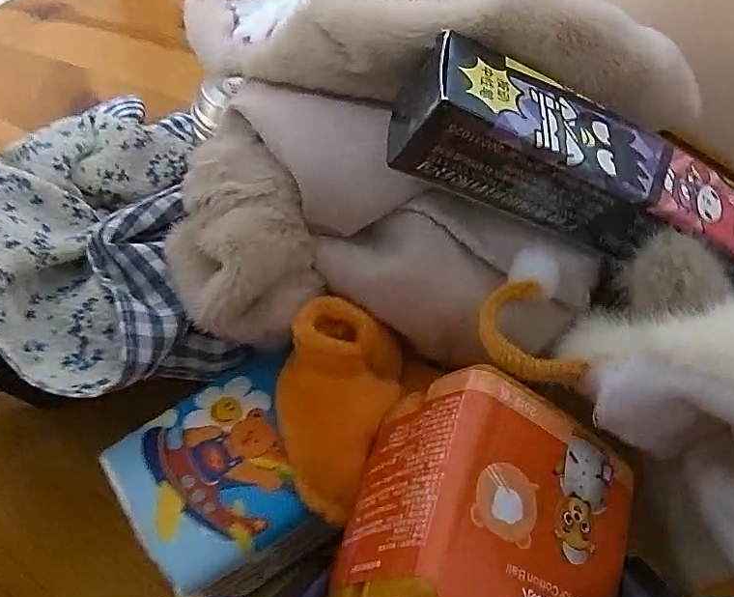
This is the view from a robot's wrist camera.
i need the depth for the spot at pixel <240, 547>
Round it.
0.16 metres
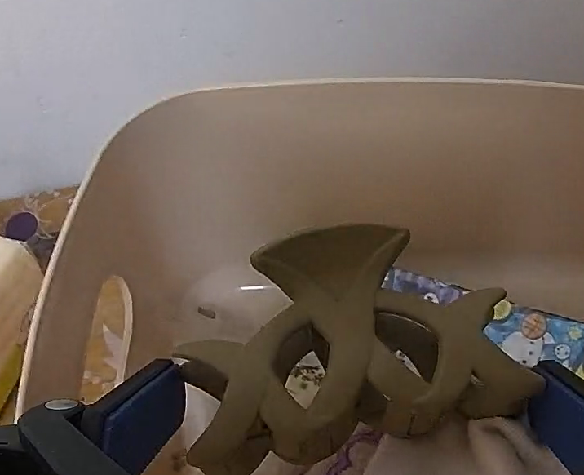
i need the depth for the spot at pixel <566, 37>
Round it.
0.32 metres
